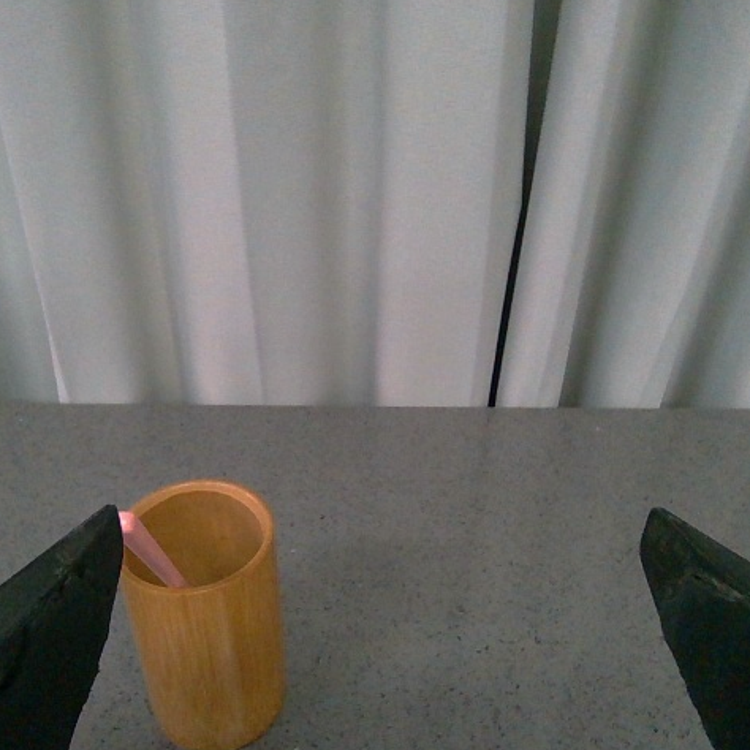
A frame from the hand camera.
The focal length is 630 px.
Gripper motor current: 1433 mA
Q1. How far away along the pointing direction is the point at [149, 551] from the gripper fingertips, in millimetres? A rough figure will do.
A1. roughly 97 mm

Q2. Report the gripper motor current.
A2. The gripper motor current is 1433 mA.

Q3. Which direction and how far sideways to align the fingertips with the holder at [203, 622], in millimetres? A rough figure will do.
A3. 60 mm to the left

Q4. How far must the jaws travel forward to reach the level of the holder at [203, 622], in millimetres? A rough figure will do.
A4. roughly 115 mm

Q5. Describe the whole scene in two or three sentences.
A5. A tan, wood-look cylindrical container stands on the left of a speckled grey surface, with a slim pink stick leaning at its rim. Two dark gripper fingers reach in from the left and right edges. Pale grey curtains hang across the background.

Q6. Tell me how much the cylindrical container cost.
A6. Can't tell its price.

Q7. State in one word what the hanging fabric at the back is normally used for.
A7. Privacy

